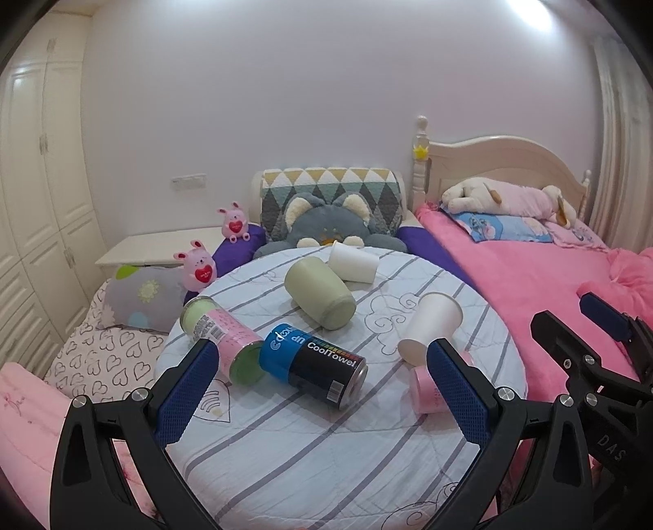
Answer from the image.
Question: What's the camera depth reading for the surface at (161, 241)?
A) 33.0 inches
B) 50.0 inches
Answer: B) 50.0 inches

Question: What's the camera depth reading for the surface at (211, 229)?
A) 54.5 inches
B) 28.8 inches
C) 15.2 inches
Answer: A) 54.5 inches

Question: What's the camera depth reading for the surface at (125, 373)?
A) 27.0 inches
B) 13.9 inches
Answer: A) 27.0 inches

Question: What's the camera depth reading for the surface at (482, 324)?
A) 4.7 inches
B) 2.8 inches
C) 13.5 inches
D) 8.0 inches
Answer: C) 13.5 inches

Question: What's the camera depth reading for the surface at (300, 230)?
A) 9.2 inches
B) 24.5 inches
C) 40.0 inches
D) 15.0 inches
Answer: C) 40.0 inches

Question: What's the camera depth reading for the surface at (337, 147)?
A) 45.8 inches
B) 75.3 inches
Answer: A) 45.8 inches

